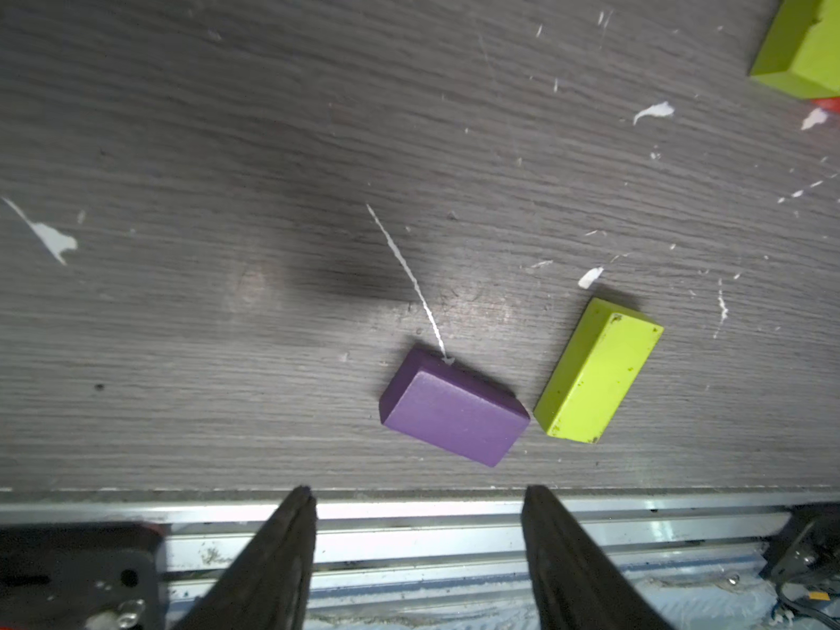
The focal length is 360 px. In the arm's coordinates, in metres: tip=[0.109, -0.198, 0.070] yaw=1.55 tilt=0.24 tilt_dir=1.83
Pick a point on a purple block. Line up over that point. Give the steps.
Purple block: at (437, 404)
Going straight down, the gripper lands at: (380, 376)
Gap right in the image ≈ 0.020 m
Gap up in the image ≈ -0.006 m
Image right, in the arm's axes = (cos(yaw), sin(yaw)) = (cos(1.55), sin(1.55)) = (0.021, 1.000)
Image up, in the arm's axes = (-sin(yaw), cos(yaw)) = (-1.000, 0.021)
Move = gap right × image right + gap up × image up = 0.020 × (0.021, 1.000) + (-0.006) × (-1.000, 0.021) = (0.006, 0.020) m
Target = tip + move = (0.109, -0.198) + (0.006, 0.020) = (0.115, -0.178) m
Length of the move = √(0.006² + 0.020²) = 0.021 m
Lined up before moving (within 0.02 m)? 0.021 ≥ 0.02, so no
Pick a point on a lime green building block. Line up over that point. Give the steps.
Lime green building block: at (614, 340)
Going straight down, the gripper lands at: (380, 376)
Gap right in the image ≈ 0.095 m
Gap up in the image ≈ 0.014 m
Image right, in the arm's axes = (cos(yaw), sin(yaw)) = (cos(1.55), sin(1.55)) = (0.021, 1.000)
Image up, in the arm's axes = (-sin(yaw), cos(yaw)) = (-1.000, 0.021)
Move = gap right × image right + gap up × image up = 0.095 × (0.021, 1.000) + 0.014 × (-1.000, 0.021) = (-0.012, 0.095) m
Target = tip + move = (0.109, -0.198) + (-0.012, 0.095) = (0.097, -0.103) m
Length of the move = √((-0.012)² + 0.095²) = 0.096 m
Lined up before moving (within 0.02 m)? 0.096 ≥ 0.02, so no
